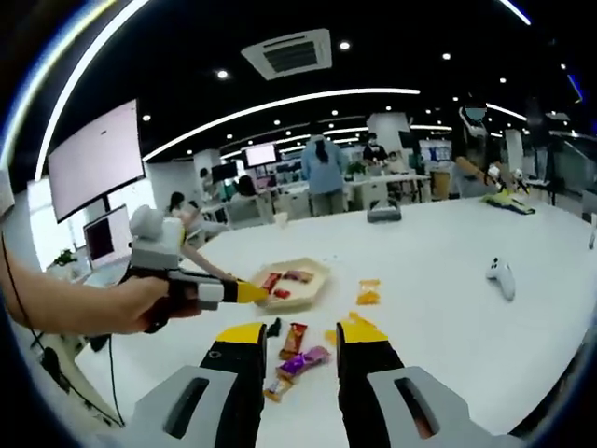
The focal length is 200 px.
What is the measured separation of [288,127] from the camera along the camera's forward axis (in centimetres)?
485.3

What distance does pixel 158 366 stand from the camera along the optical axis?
243 millimetres

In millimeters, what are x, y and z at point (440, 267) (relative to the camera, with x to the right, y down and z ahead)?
(360, 94, 417)

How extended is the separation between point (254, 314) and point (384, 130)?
5794 millimetres

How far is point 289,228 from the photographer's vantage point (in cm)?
104.3

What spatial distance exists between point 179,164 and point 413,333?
6.157m

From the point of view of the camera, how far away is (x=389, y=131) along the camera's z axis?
4673mm

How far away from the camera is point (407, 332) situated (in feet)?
0.887

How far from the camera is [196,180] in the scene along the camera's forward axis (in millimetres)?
5169

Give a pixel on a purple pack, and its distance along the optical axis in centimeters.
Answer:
(305, 362), 24.5 centimeters

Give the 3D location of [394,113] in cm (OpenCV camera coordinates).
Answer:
(264.9, -340.5, 451.6)

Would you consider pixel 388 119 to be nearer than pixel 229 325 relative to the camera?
No

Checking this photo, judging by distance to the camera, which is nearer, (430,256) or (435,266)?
(435,266)

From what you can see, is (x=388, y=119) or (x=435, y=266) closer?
(x=435, y=266)

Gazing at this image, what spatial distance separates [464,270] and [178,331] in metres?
0.718

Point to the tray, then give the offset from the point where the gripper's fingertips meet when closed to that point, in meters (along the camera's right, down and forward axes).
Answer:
(308, 288), offset (0.003, 0.085, 0.338)

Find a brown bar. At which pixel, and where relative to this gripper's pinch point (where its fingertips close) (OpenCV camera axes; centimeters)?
(293, 340), offset (-2.7, 13.0, 17.3)

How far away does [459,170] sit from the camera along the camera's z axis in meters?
1.025

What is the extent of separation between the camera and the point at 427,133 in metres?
4.569

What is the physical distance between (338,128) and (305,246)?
17.445ft
